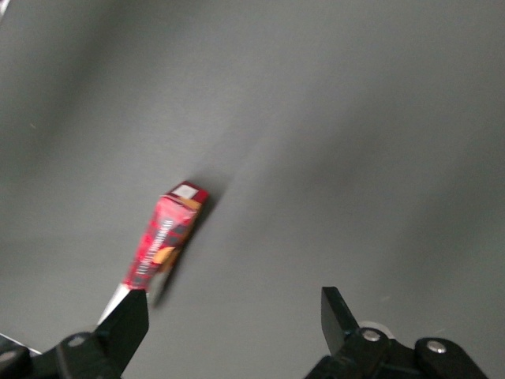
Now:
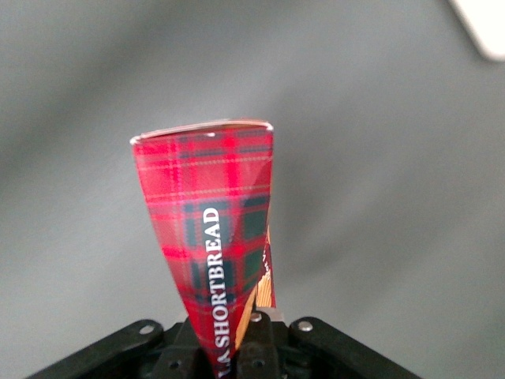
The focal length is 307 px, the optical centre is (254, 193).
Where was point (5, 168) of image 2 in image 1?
[80, 70]
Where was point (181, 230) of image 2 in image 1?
moved
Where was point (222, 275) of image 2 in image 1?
moved
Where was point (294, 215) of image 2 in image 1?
[331, 61]
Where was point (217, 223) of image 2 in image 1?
moved
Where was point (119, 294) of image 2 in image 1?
[189, 168]
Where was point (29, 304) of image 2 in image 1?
[120, 188]
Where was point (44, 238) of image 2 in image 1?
[120, 126]
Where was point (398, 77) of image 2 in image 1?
out of view
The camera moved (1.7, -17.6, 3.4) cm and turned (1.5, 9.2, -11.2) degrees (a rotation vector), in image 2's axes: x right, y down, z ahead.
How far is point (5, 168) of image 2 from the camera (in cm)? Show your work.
Match in image 1: (80, 70)
Lens distortion: small
With the camera's turn undone = (80, 70) rotated by (-1.5, -9.2, 11.2) degrees = (41, 27)
Disparity in y = 27 − 168 = -141 px
Pixels from centre = 27 − 193 = -166 px
Depth = (focal length × move down − pixels from centre × move ahead) ÷ disparity = (307 × (-17.6) − (-166) × 3.4) ÷ (-141) = (-5403.2 − (-564.4)) ÷ (-141) = -4838.8 ÷ (-141) = 34.3 cm
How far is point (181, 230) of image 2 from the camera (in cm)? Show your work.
Match in image 1: it moved, so can't triangulate
Estimated depth ≈ 8.6 cm
